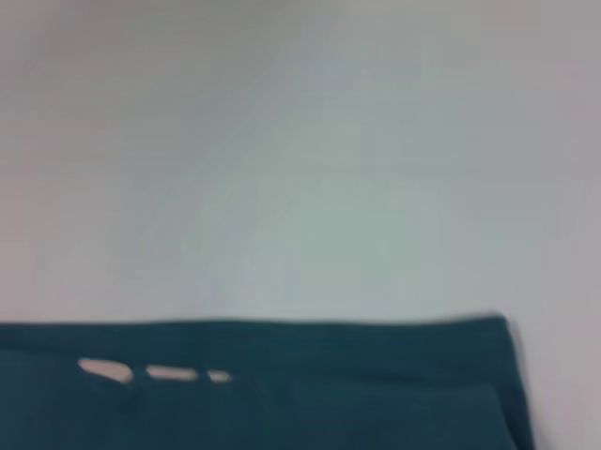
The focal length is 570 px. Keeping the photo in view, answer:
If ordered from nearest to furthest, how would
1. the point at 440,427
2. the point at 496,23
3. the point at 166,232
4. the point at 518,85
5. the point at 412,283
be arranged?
the point at 440,427 → the point at 412,283 → the point at 166,232 → the point at 518,85 → the point at 496,23

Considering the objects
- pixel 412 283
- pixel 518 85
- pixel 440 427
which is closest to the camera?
pixel 440 427

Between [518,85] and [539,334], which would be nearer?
[539,334]

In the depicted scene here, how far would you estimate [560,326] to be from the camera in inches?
13.87

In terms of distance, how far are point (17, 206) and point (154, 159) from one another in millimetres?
125

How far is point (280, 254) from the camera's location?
1.394ft

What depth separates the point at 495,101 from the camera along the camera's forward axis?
1.757 feet

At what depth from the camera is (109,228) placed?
0.472 metres

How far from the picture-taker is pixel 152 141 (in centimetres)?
56.1

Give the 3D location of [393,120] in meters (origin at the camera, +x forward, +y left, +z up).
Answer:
(0.535, -0.083, 0.101)

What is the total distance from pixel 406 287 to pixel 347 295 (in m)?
0.040

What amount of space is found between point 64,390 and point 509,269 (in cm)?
30.0

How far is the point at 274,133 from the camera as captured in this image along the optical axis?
54.5 cm

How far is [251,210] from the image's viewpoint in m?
0.466

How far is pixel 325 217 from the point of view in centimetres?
44.9

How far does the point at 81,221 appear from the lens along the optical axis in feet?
1.582

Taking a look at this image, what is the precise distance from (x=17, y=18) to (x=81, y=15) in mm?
108

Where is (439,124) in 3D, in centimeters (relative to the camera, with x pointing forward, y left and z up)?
(52.1, -12.2, 9.5)

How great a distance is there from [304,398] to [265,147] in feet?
0.871

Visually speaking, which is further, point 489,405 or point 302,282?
point 302,282

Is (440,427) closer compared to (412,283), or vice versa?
(440,427)

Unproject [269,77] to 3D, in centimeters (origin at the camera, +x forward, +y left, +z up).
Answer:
(62.5, 4.0, 16.5)

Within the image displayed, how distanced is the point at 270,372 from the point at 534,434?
152 millimetres
